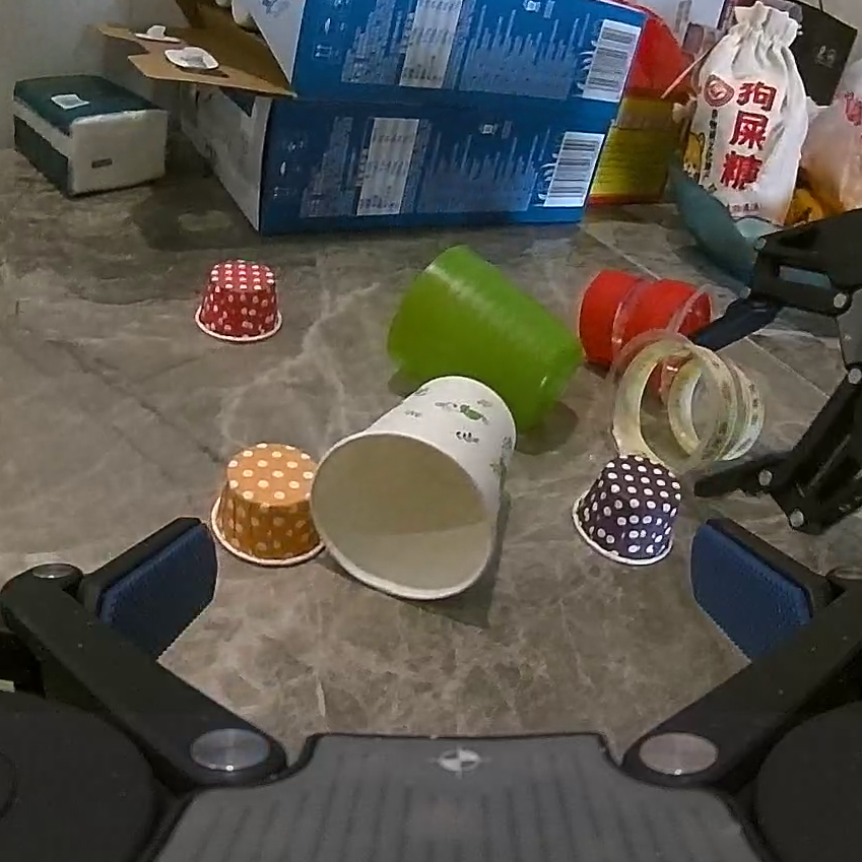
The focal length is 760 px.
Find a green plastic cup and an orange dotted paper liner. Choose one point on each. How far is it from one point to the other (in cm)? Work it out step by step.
Green plastic cup: at (460, 317), depth ≈ 37.4 cm
Orange dotted paper liner: at (262, 510), depth ≈ 27.8 cm
Difference in the image plane ≈ 10.8 cm
Depth difference = 37.4 - 27.8 = 9.6 cm
Distance = √(difference in the image plane² + depth difference²) = √(10.8² + 9.6²) = 14.4 cm
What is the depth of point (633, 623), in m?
0.30
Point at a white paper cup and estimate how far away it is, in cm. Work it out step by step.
Location: (403, 495)
Edge pixels: (319, 465), (499, 500)
Size in pixels = √((499 - 319)² + (500 - 465)²) = 183 px
Real size ≈ 6.8 cm
Depth = focal length × real size / size in pixels = 760 × 6.8 / 183 = 28.2 cm
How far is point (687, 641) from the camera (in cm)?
29.5
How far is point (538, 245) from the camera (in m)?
0.63
